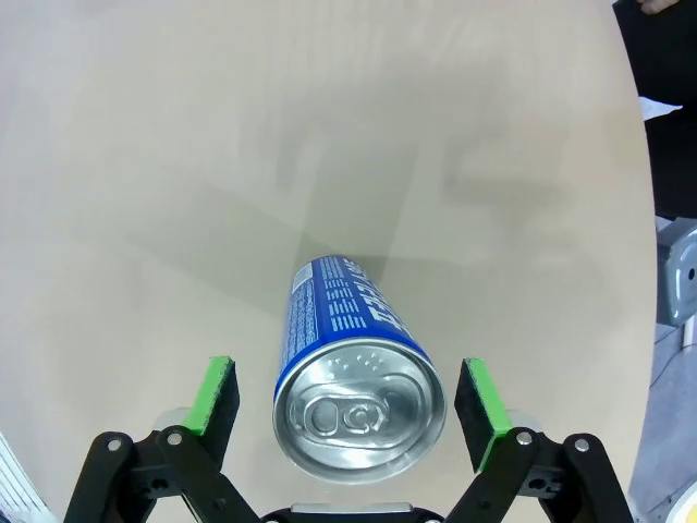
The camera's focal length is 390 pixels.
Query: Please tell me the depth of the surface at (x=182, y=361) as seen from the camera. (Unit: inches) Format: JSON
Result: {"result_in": 9.3}
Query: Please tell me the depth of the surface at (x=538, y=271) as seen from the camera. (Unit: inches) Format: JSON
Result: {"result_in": 9.8}
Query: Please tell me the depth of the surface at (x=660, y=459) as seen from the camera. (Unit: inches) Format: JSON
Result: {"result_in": 59.9}
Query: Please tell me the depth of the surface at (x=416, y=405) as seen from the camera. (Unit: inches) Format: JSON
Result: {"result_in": 4.4}
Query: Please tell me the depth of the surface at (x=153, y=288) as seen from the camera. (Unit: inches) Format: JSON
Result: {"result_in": 8.8}
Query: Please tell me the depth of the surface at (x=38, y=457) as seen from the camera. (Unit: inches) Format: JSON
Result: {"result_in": 9.5}
